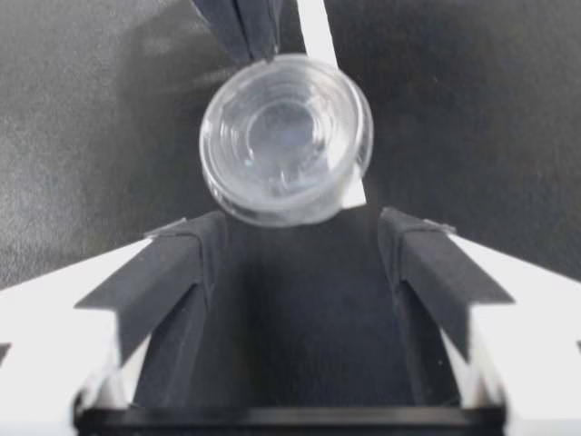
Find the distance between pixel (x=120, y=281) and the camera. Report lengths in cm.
About 8.1 cm.
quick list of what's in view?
A clear round cup, a white strip behind it, a dark pointed object at the top edge, two gripper jaws and a dark surface.
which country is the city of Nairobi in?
Nairobi is in Kenya.
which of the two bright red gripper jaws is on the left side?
Neither jaw is red; both the left and right ones are dark with white parts.
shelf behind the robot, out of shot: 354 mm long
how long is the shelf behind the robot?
354 mm
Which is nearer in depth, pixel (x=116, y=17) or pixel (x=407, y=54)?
Pixel (x=407, y=54).
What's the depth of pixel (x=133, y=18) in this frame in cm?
About 21.7 cm.
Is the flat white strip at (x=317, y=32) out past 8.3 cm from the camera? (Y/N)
Y.
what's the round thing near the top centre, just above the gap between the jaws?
a clear plastic cup or container
